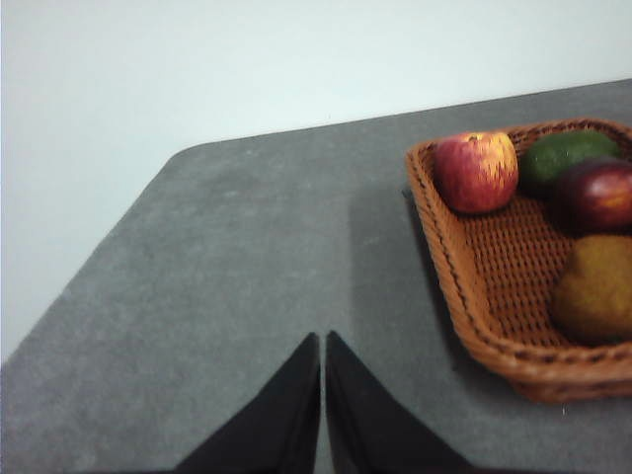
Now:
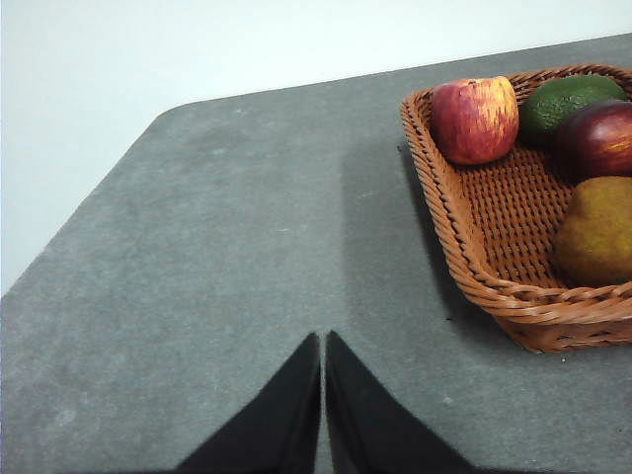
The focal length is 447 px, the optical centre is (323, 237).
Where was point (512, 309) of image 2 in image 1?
[512, 368]
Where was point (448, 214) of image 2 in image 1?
[452, 270]
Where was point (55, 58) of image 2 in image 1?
[75, 101]
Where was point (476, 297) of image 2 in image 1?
[479, 355]
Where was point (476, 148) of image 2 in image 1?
[478, 199]
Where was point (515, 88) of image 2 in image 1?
[515, 141]
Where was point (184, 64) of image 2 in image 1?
[198, 108]
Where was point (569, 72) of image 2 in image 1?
[566, 126]
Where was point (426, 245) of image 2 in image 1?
[431, 293]
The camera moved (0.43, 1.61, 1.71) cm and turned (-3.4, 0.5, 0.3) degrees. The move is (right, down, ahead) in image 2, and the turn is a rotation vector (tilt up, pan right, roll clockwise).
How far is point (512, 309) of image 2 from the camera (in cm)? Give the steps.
In image 1: (512, 368)
Lens distortion: small
Without the rotation = (512, 368) rotated by (3.4, -0.5, -0.3) degrees = (505, 338)
Disparity in y = 338 − 309 = 29 px
Pixels from centre = 338 − 237 = 101 px
Depth = (focal length × move down − pixels from centre × move ahead) / disparity = (447 × 1.61 − 101 × 1.71) / 29 = (719.67 − 172.71) / 29 = 546.96 / 29 = 18.9 cm
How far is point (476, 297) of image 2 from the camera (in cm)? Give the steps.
In image 1: (479, 355)
Lens distortion: small
Without the rotation = (479, 355) rotated by (3.4, -0.5, -0.3) degrees = (473, 326)
Disparity in y = 326 − 297 = 29 px
Pixels from centre = 326 − 237 = 89 px
Depth = (focal length × move down − pixels from centre × move ahead) / disparity = (447 × 1.61 − 89 × 1.71) / 29 = (719.67 − 152.19) / 29 = 567.48 / 29 = 19.6 cm
